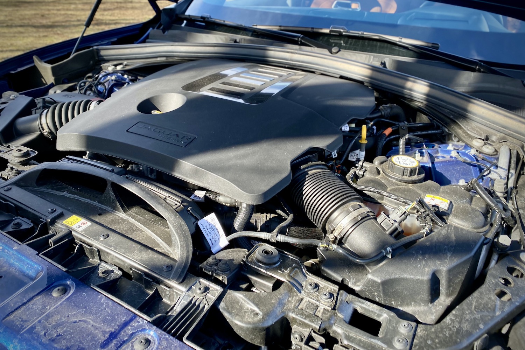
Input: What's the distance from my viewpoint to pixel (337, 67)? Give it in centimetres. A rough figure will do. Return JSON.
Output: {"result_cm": 145}
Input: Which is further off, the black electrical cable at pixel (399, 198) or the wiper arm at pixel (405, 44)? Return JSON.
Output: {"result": "wiper arm"}
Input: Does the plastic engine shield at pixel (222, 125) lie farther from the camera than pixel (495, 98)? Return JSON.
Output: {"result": false}
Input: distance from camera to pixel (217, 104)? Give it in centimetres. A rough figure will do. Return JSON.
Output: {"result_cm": 125}
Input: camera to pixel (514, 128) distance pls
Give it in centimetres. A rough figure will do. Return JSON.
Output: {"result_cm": 127}
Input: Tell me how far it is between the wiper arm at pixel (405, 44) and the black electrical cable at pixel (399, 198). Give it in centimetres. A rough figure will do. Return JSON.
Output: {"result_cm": 55}
